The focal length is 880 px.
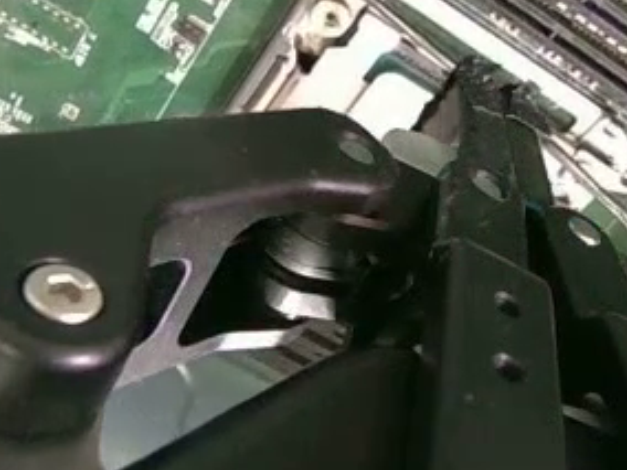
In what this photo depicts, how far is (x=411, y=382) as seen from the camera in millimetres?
85

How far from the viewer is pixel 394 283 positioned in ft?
0.37

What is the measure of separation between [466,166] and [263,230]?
0.03 m

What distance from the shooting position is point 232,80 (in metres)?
0.21

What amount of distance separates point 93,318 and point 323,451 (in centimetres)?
2.1

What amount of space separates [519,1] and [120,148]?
11.3cm

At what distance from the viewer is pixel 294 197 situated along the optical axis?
0.10 m

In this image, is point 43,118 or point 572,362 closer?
point 572,362

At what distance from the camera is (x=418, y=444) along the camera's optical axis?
0.07 meters

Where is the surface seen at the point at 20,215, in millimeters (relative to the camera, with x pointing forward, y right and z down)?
(78, -25, -2)

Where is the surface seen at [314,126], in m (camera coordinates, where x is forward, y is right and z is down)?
(0.110, 0.000, -0.014)

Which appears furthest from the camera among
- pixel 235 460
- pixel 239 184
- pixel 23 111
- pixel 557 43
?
pixel 23 111

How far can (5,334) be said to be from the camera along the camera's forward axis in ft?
0.22

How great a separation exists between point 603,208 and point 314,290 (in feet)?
0.40

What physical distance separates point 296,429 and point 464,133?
7.1cm

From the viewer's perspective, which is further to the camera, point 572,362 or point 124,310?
point 572,362

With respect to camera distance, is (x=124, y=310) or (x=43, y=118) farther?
(x=43, y=118)

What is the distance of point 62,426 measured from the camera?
0.242ft

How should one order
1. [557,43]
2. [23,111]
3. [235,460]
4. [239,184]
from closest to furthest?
[235,460]
[239,184]
[557,43]
[23,111]

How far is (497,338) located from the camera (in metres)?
0.09

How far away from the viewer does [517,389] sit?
8.0cm

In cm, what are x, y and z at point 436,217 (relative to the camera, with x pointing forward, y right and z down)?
(10.9, 1.5, -0.2)
